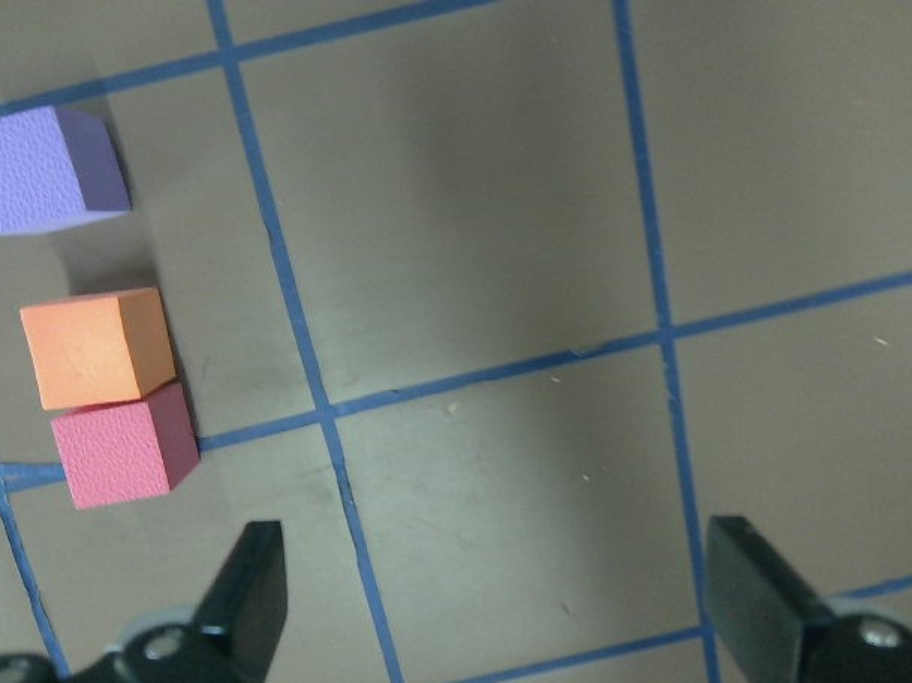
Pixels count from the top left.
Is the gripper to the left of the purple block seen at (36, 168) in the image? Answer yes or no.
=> no
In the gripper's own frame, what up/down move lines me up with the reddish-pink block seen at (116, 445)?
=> 2.7 in down
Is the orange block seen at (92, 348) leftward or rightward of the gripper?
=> left
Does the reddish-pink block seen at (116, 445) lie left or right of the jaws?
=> left
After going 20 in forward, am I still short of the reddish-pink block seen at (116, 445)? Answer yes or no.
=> no
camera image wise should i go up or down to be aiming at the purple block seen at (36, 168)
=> up
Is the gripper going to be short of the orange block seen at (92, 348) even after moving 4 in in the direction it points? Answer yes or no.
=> yes
